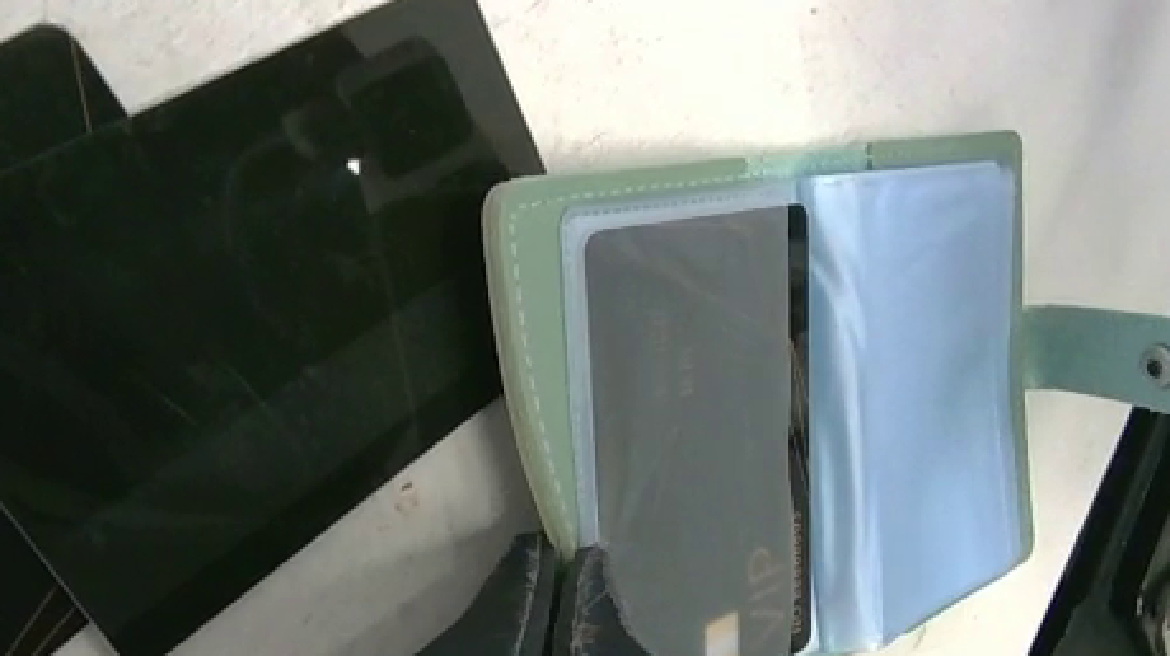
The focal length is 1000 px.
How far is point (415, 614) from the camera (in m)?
0.142
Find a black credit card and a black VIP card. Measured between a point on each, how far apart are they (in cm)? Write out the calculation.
Black credit card: pixel (698, 331), depth ≈ 15.9 cm
Black VIP card: pixel (184, 331), depth ≈ 11.6 cm
Difference across the image ≈ 6.4 cm
Depth difference = 15.9 - 11.6 = 4.3 cm
Straight-line distance = sqrt(difference across the image^2 + depth difference^2) = sqrt(6.4^2 + 4.3^2) = 7.7 cm
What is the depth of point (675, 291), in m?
0.155
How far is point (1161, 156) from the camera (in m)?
0.308
